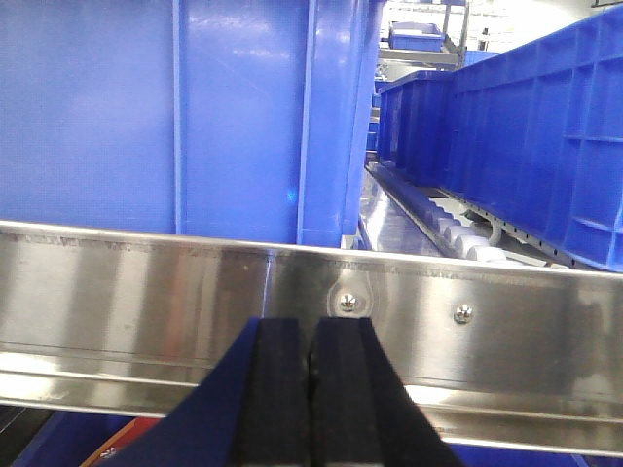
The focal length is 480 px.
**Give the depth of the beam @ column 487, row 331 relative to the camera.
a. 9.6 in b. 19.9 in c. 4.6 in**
a. 9.6 in

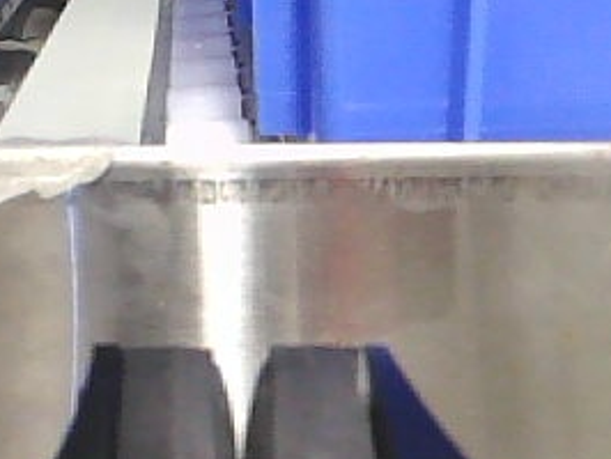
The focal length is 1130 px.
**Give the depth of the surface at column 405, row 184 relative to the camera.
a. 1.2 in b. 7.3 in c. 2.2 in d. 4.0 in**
b. 7.3 in

